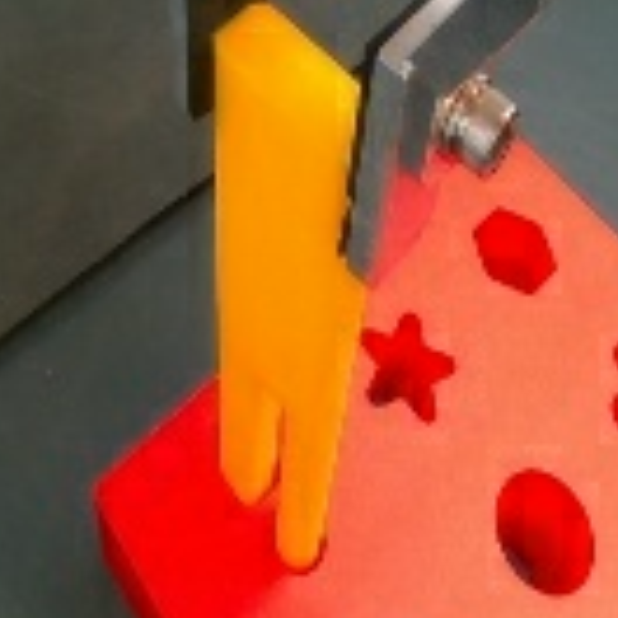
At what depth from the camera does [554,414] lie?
294 millimetres

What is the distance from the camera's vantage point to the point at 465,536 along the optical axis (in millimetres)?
265

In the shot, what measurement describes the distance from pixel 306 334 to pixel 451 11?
0.08m

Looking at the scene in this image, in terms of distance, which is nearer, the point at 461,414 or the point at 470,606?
the point at 470,606

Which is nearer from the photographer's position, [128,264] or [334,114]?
[334,114]

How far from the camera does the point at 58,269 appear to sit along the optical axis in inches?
13.06

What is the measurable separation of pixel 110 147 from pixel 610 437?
0.23 metres

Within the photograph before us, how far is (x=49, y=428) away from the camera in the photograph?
310 mm

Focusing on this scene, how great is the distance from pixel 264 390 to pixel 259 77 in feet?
0.28

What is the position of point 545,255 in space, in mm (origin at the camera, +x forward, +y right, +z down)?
(331, 103, -18)

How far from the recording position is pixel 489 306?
0.31 m

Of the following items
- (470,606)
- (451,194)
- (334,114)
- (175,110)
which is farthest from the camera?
(175,110)

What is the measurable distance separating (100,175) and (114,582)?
0.14 meters

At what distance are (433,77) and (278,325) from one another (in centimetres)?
8.6

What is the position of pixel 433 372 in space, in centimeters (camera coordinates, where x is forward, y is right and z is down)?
(30.1, 4.9, 1.9)

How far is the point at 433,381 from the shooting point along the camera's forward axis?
0.30 meters

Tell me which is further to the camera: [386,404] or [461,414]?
[386,404]

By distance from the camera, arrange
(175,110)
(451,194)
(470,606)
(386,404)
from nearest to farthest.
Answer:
1. (470,606)
2. (386,404)
3. (451,194)
4. (175,110)

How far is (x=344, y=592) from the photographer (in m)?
0.25

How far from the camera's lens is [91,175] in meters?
0.33

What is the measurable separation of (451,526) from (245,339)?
107 millimetres

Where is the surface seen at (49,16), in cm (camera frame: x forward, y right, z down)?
(30.8, -11.3, -9.5)

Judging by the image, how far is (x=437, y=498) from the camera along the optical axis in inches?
10.64
